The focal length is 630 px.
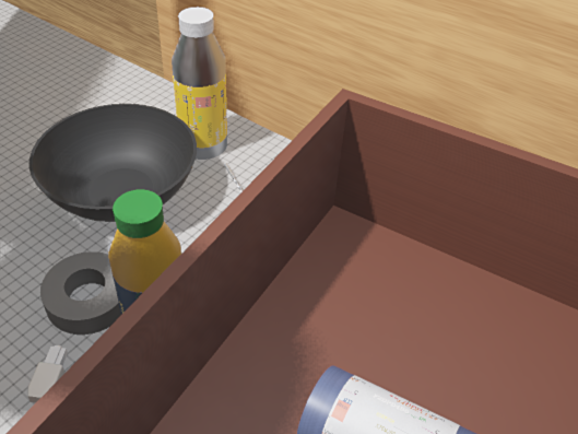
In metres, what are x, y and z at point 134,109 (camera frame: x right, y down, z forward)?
(-0.150, -0.105, 0.600)

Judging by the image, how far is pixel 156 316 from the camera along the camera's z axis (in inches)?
14.01

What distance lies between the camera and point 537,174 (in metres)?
0.456

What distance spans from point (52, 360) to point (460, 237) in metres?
0.332

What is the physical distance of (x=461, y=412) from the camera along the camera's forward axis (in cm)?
44.2

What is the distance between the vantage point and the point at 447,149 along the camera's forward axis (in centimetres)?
48.1

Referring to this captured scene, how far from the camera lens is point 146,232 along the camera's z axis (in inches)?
14.80

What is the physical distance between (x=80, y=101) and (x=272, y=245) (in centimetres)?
33.8

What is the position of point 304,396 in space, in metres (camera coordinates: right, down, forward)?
(0.010, 0.125, 0.442)

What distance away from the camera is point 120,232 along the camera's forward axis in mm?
379

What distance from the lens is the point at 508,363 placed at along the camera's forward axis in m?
0.472

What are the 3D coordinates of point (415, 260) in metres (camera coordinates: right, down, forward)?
(0.106, 0.037, 0.538)

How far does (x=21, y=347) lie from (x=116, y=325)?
0.551ft

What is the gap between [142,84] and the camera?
2.339ft

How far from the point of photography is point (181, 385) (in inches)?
16.95
